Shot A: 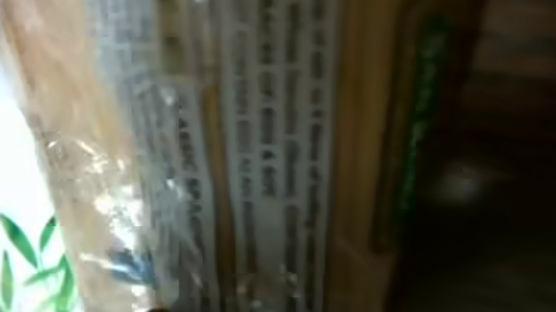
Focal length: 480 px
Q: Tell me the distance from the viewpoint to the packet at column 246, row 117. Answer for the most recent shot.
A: 0.059 meters, roughly.
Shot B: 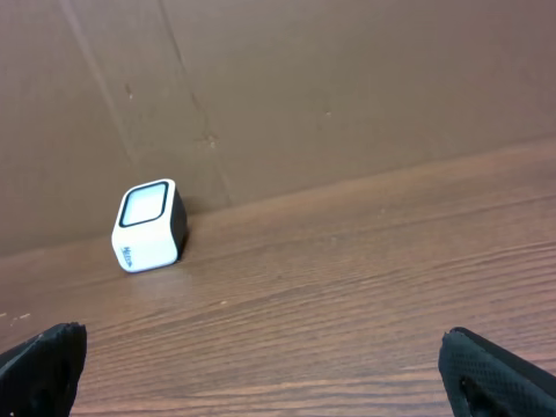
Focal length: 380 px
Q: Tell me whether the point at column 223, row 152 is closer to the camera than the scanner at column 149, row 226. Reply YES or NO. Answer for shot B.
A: NO
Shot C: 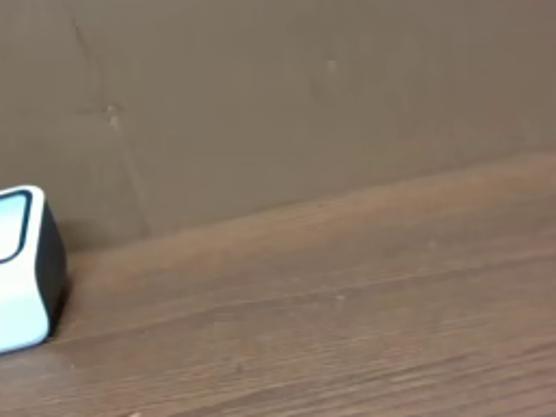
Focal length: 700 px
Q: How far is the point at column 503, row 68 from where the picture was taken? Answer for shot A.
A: 0.070 meters from the camera.
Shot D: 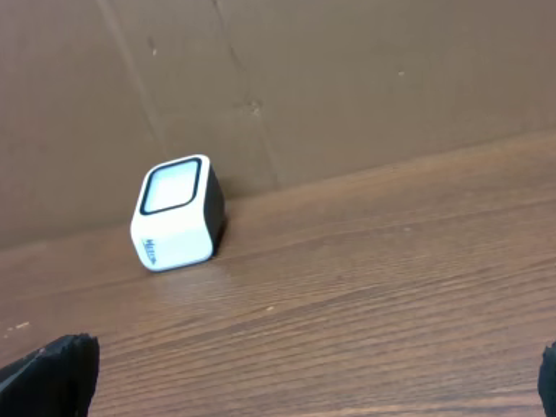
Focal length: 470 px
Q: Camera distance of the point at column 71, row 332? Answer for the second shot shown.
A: It's 0.089 meters away.
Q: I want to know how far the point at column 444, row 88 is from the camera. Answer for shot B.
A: The depth is 0.560 meters.
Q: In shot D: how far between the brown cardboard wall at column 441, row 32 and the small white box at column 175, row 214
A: Around 0.376 meters, point to point.
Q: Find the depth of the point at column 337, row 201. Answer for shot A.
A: Close to 0.064 meters.
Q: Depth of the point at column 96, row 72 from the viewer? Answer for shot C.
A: Somewhere near 0.601 meters.
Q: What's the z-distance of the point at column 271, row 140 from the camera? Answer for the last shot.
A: That's 0.642 meters.
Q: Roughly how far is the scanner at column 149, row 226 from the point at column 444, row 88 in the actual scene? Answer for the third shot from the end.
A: Estimated: 0.471 meters.
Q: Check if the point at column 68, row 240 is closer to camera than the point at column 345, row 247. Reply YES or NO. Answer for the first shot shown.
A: NO
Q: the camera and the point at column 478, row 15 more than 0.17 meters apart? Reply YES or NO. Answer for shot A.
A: NO
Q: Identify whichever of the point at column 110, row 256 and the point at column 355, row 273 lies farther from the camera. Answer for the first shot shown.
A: Probably the point at column 110, row 256.
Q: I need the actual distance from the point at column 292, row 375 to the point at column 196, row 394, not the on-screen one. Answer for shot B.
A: About 0.086 meters, straight-line.
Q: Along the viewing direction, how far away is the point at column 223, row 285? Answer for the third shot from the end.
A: Maybe 0.457 meters.
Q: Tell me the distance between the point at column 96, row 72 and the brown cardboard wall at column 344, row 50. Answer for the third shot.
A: Estimated: 0.212 meters.
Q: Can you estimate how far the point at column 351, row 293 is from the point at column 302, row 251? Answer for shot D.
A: roughly 0.101 meters
